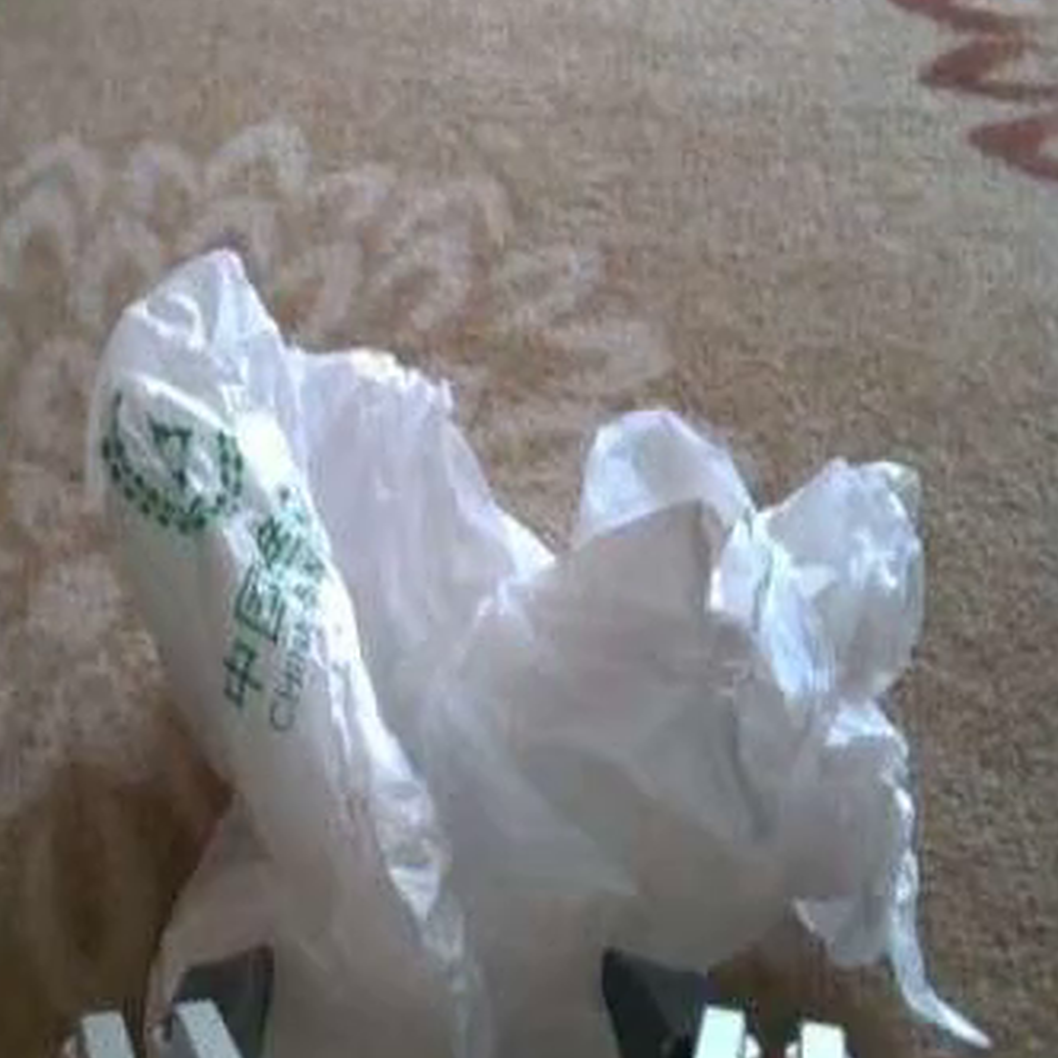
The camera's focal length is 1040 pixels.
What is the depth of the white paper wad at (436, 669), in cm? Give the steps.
Actual span ~ 16.2 cm
Opposite edges: (176, 700), (920, 614)
Span in the image = sqrt((920 - 176)**2 + (700 - 614)**2) = 749 px
Depth = focal length * actual span / span in the image = 1040 * 16.2 / 749 = 22.5 cm
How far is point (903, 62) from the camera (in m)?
0.475
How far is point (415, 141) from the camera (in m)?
0.464
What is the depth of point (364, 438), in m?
0.254
